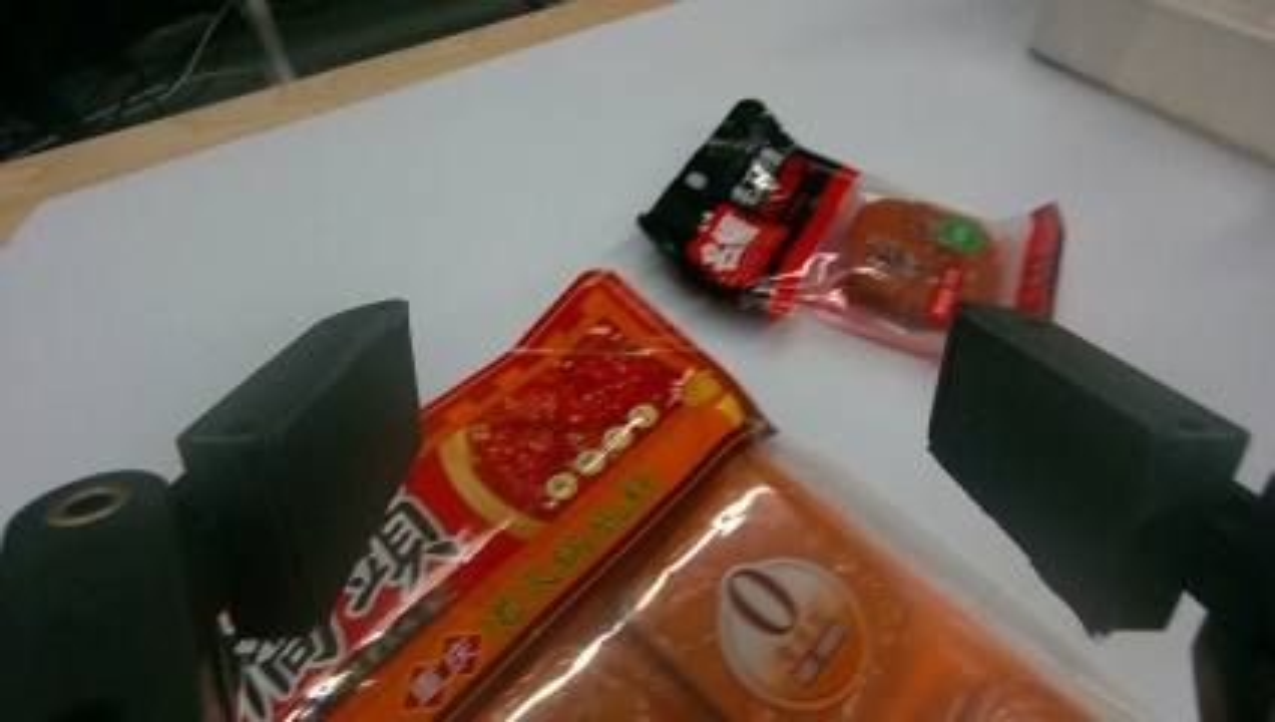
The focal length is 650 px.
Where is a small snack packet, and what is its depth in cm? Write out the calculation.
Location: (789, 233)
Endpoints: (678, 178), (1050, 309)
Size in the image = √((1050 - 678)² + (309 - 178)²) = 394 px
True size ≈ 14.9 cm
Depth = focal length · true size / size in the image = 650 · 14.9 / 394 = 24.6 cm
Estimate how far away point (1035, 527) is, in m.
0.08
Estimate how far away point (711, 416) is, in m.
0.20
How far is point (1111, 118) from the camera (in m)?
0.34
